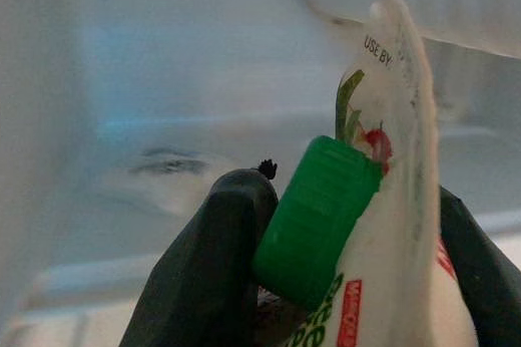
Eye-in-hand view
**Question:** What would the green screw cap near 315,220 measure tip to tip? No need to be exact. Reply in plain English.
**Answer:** Tip to tip, the green screw cap near 315,220 measures about 3 centimetres.

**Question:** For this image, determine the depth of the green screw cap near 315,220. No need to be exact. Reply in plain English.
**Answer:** The depth of the green screw cap near 315,220 is 7 centimetres.

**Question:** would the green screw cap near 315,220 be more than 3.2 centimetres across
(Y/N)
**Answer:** N.

